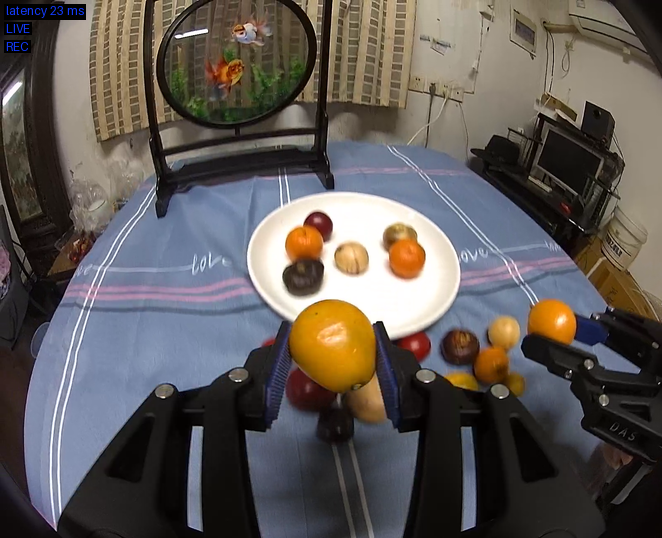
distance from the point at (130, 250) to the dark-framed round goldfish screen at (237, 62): 0.372 meters.
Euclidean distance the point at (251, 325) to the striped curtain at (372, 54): 1.033 meters.
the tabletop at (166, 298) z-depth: 0.255 meters.
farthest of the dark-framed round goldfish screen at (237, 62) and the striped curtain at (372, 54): The striped curtain.
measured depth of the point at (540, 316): 0.115 meters.
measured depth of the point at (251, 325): 0.245 meters.
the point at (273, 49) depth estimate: 0.334 meters.
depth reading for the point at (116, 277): 0.264 meters.
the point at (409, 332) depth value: 0.213 meters.
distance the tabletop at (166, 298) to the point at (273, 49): 0.446 meters.
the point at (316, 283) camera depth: 0.267 meters.
